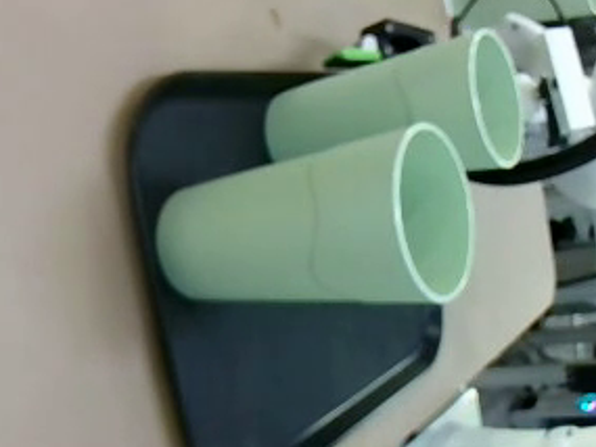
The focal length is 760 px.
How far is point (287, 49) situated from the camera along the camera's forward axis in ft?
1.81

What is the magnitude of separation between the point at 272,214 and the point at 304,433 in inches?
8.25

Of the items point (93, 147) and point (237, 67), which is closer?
point (93, 147)

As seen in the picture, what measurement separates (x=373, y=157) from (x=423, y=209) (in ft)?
0.23

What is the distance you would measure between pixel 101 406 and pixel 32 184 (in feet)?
0.39

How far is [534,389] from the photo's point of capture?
2663 mm

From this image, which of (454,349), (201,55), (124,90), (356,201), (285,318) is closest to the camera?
(356,201)

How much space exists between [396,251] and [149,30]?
214mm

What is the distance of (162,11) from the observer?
447 mm

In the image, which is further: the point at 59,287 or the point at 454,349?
the point at 454,349

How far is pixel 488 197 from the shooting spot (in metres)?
0.84

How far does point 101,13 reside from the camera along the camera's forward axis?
1.338 ft

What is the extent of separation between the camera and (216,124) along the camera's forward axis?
47.8cm

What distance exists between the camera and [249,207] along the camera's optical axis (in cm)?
37.9

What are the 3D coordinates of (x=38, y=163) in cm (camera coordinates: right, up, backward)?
(-13.0, 2.9, -36.6)

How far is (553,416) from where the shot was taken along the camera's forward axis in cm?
268.3

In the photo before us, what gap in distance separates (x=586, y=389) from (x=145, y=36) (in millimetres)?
2326

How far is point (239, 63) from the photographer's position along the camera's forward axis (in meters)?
0.51

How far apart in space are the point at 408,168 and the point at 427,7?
17.43 inches

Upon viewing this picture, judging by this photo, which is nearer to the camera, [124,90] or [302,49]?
[124,90]

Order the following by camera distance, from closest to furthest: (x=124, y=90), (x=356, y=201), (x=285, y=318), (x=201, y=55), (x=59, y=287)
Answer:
(x=356, y=201)
(x=59, y=287)
(x=124, y=90)
(x=201, y=55)
(x=285, y=318)

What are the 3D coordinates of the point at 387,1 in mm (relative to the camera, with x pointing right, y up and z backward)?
(83, 211, -697)

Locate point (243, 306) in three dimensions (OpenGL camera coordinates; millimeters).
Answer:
(-35, -52, -480)
